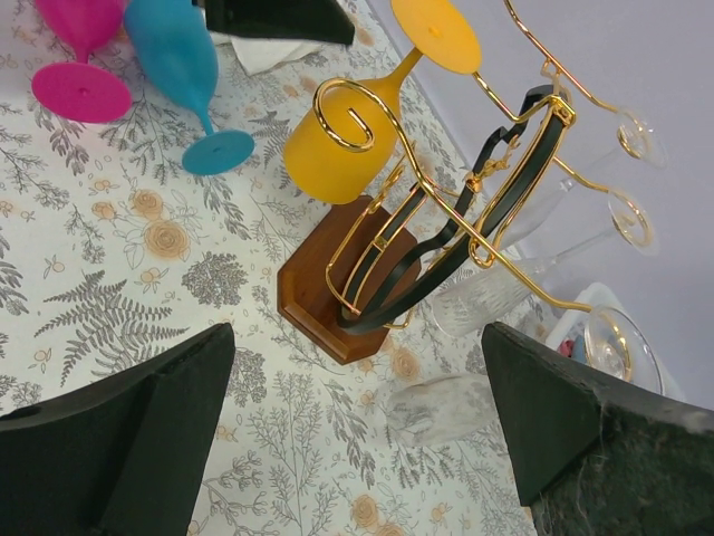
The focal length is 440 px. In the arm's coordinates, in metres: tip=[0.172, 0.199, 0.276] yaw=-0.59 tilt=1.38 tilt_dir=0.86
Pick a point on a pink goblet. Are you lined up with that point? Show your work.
Pink goblet: at (75, 89)
Going straight down, the gripper lands at: (189, 426)
Error right in the image ≈ -0.153 m
Error up in the image ≈ 0.262 m
Image right, in the arm's axes = (cos(yaw), sin(yaw)) = (cos(-0.59), sin(-0.59)) = (0.831, -0.556)
Image up, in the arm's axes = (-sin(yaw), cos(yaw)) = (0.556, 0.831)
Move = error right · image right + error up · image up = -0.153 · (0.831, -0.556) + 0.262 · (0.556, 0.831) = (0.019, 0.303) m
New position = tip + move = (0.172, 0.199) + (0.019, 0.303) = (0.191, 0.502) m
Length of the move = √(0.019² + 0.303²) = 0.304 m
Lined up (within 0.02 m)? 0.304 ≥ 0.02, so no
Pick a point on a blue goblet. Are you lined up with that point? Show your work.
Blue goblet: at (167, 32)
Going straight down, the gripper lands at: (189, 426)
Error right in the image ≈ -0.097 m
Error up in the image ≈ 0.352 m
Image right, in the arm's axes = (cos(yaw), sin(yaw)) = (cos(-0.59), sin(-0.59)) = (0.831, -0.556)
Image up, in the arm's axes = (-sin(yaw), cos(yaw)) = (0.556, 0.831)
Move = error right · image right + error up · image up = -0.097 · (0.831, -0.556) + 0.352 · (0.556, 0.831) = (0.115, 0.346) m
New position = tip + move = (0.172, 0.199) + (0.115, 0.346) = (0.287, 0.545) m
Length of the move = √(0.115² + 0.346²) = 0.365 m
Lined up (within 0.02 m)? 0.365 ≥ 0.02, so no
